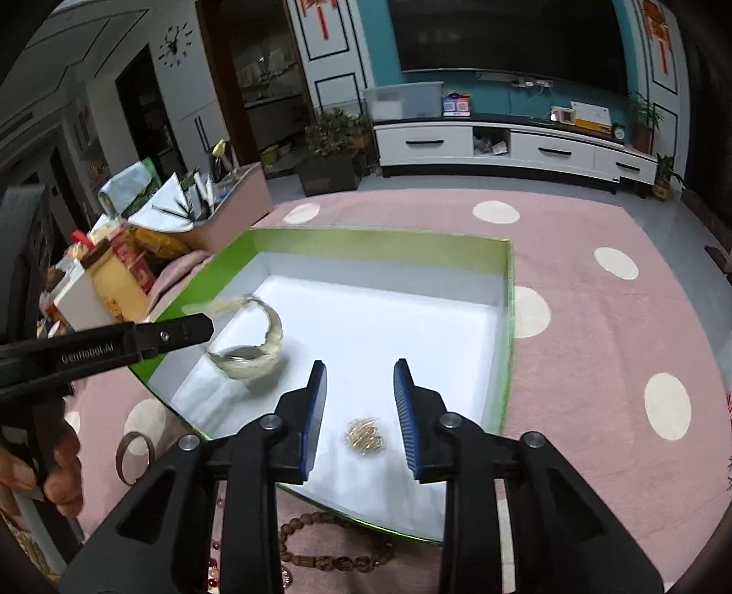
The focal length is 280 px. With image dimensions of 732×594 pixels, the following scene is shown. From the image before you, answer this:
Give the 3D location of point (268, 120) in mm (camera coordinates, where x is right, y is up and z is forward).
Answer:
(-1099, 2058, 2694)

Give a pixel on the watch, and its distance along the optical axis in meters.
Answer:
(247, 352), 0.210 meters

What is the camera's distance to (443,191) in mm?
445

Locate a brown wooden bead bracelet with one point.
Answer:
[339, 544]

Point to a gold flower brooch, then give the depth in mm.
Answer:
(365,434), 178 mm

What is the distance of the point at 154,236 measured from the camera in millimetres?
382

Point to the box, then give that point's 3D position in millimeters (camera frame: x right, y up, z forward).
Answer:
(508, 283), at (95, 8, 165)

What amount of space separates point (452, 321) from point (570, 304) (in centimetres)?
12.8

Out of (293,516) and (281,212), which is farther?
(281,212)

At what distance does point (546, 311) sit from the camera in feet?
0.74

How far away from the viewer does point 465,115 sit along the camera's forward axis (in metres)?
1.38

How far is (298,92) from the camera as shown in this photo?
10.006 ft

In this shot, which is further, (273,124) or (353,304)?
(273,124)

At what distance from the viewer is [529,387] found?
17.8cm

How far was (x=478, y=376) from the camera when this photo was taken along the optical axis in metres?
0.19

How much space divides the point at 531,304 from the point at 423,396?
20.1 cm

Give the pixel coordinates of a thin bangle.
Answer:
(133, 457)

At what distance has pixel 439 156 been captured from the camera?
153.2 centimetres

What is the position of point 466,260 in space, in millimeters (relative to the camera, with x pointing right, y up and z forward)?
(87, 30, 223)

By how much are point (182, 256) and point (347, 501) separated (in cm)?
47.5

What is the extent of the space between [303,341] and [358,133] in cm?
182.3

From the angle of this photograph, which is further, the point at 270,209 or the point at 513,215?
the point at 270,209
